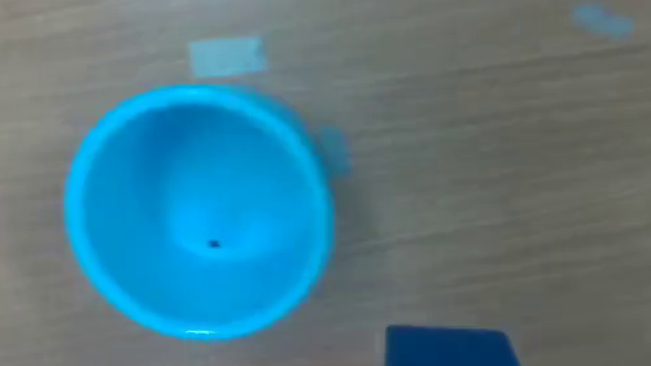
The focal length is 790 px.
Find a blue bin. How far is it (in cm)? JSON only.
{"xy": [201, 214], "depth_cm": 36.3}
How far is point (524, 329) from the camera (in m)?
0.367
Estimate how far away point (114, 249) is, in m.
0.314
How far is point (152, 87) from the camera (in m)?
0.360
